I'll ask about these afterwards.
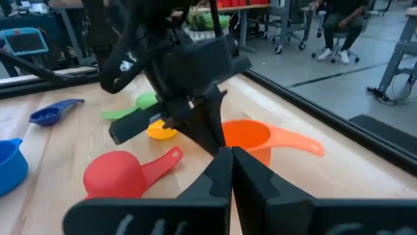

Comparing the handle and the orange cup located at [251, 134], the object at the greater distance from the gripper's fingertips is the handle.
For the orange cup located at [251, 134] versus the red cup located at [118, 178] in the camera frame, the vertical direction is up.
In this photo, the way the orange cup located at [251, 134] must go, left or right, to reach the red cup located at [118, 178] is left.
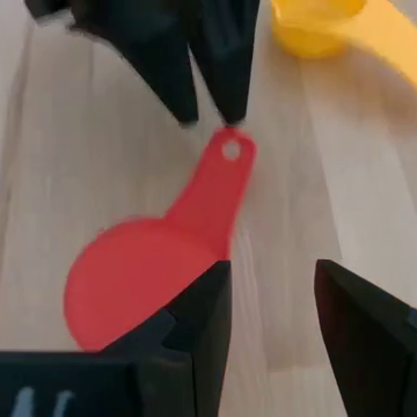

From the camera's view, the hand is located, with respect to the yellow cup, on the left.
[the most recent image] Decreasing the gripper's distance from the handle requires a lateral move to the right.
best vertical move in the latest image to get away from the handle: down
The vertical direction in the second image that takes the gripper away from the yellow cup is down.
